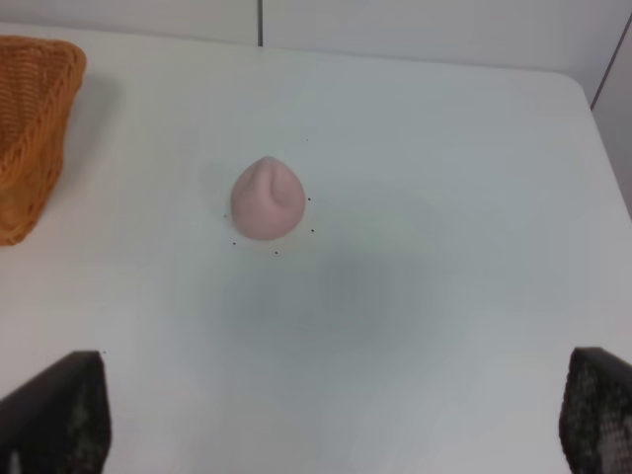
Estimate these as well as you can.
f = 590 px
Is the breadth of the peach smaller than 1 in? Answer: no
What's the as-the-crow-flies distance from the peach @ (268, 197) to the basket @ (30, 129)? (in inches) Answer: 7.2 in
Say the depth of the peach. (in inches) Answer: 18.7 in
